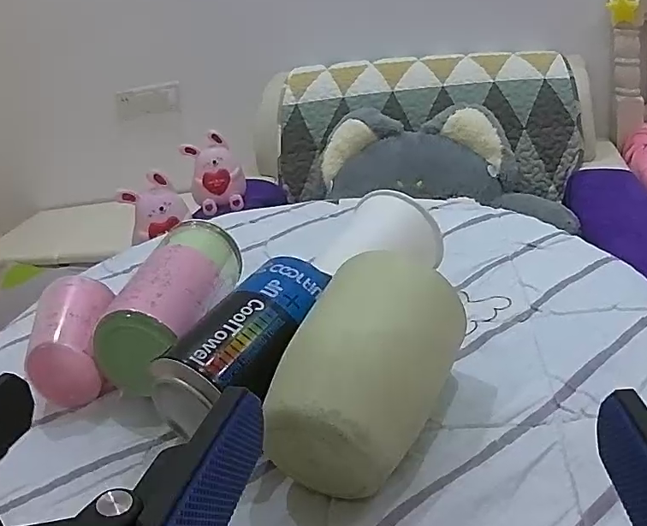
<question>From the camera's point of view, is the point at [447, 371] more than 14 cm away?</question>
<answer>Yes.</answer>
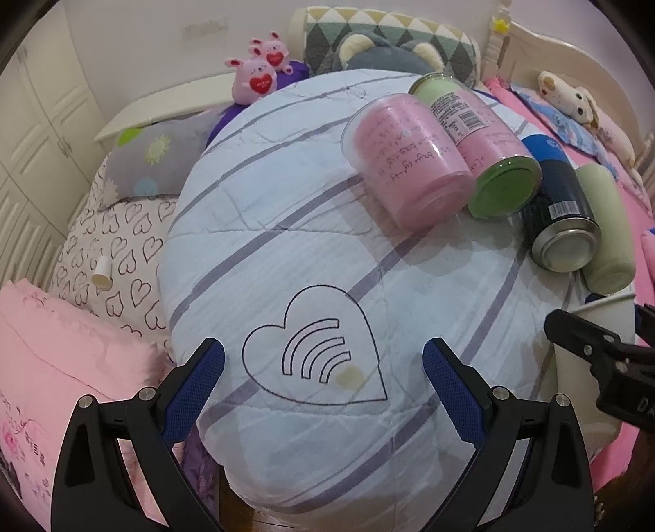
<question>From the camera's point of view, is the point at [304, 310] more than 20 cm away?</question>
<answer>No.</answer>
